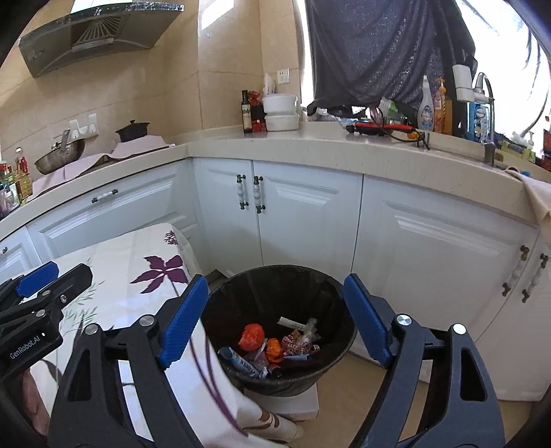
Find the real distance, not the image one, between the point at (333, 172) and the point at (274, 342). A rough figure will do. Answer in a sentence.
The Euclidean distance from the point at (333, 172) to the point at (274, 342) measures 40 centimetres.
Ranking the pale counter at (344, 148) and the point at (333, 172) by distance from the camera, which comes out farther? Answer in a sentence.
Between the pale counter at (344, 148) and the point at (333, 172), the greater distance from the camera belongs to the point at (333, 172).
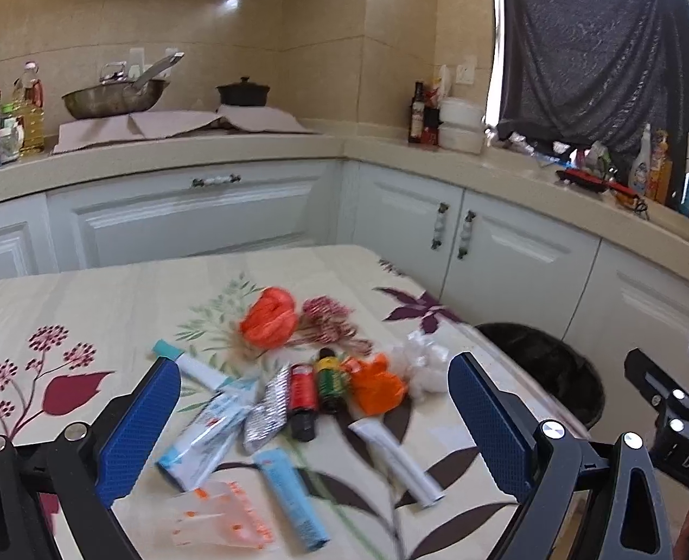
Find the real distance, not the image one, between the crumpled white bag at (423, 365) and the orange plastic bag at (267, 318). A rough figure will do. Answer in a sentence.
The Euclidean distance from the crumpled white bag at (423, 365) to the orange plastic bag at (267, 318) measures 15 centimetres.
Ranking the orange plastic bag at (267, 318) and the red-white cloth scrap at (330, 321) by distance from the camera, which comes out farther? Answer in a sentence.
Between the orange plastic bag at (267, 318) and the red-white cloth scrap at (330, 321), the greater distance from the camera belongs to the red-white cloth scrap.
